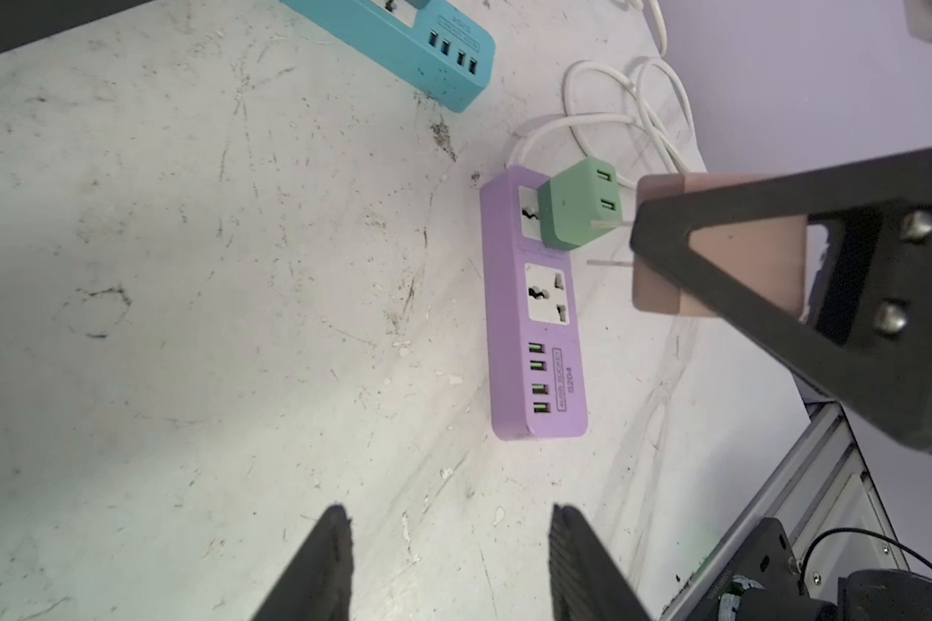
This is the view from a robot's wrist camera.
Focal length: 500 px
- After rotating the image 180 degrees, does the green plug appear to the left of the socket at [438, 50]?
- yes
- Asked to hand over the left-hand one of the two as seen in the picture, which would you give, the socket or the green plug?
- the socket
